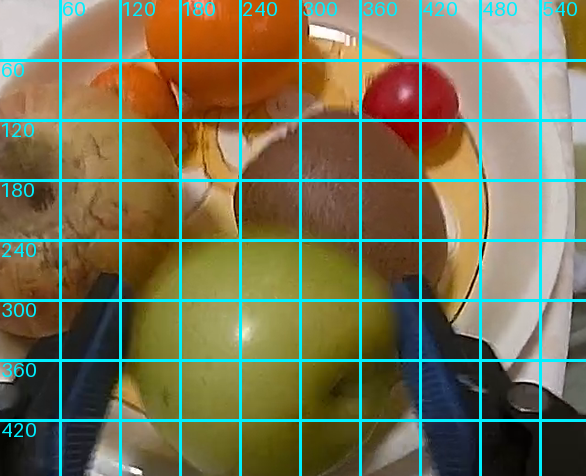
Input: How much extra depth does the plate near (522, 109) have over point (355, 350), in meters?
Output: 0.069m.
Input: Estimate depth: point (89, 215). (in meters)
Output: 0.127m.
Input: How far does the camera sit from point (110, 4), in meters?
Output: 0.204m.
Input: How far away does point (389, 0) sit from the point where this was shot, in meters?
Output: 0.200m.
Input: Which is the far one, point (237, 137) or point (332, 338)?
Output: Point (237, 137).
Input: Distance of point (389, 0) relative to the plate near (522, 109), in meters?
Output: 0.071m.
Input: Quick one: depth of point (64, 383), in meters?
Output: 0.082m.
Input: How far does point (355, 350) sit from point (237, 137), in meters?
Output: 0.122m.
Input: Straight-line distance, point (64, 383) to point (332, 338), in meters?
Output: 0.045m.
